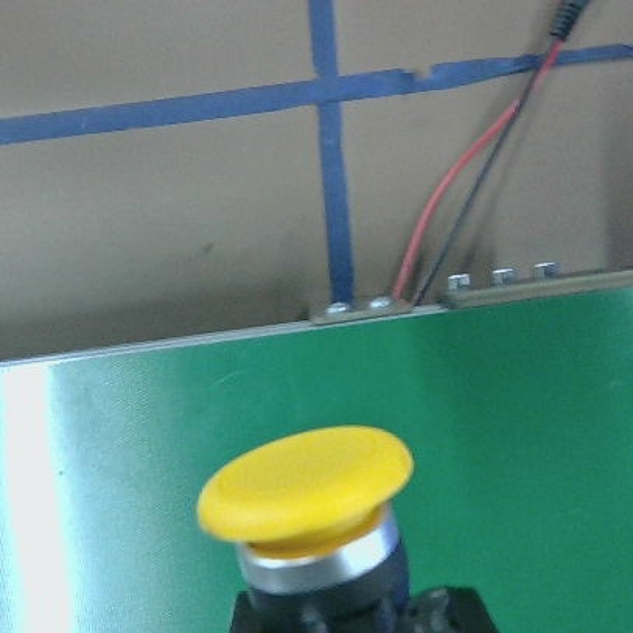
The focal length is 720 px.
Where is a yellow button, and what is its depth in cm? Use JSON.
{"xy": [296, 493], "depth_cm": 14.0}
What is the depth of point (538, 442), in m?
0.245
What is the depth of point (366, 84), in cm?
29.1
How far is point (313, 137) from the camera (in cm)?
29.5
